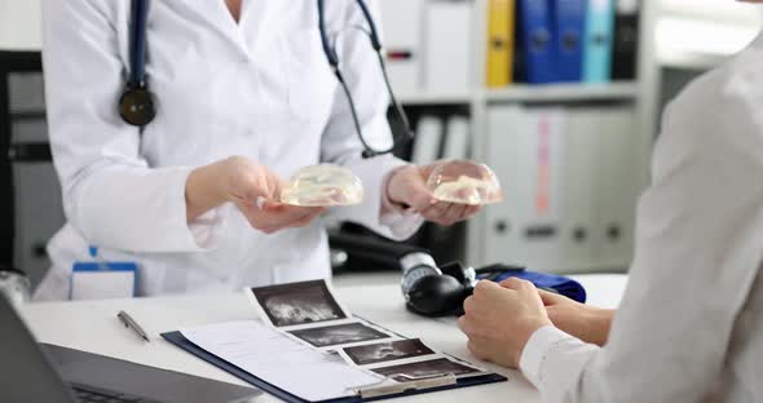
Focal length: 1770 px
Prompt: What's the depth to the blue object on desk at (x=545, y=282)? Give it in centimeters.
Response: 233.2 centimeters, roughly.

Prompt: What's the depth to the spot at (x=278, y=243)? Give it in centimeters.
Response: 264.6 centimeters, roughly.

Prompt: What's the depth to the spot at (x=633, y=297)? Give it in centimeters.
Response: 180.5 centimeters, roughly.

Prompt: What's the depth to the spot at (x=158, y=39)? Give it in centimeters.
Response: 253.5 centimeters, roughly.

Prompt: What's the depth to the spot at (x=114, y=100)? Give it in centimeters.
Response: 251.7 centimeters, roughly.

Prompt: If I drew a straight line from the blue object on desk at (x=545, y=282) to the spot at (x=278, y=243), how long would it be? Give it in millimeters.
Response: About 487 millimeters.

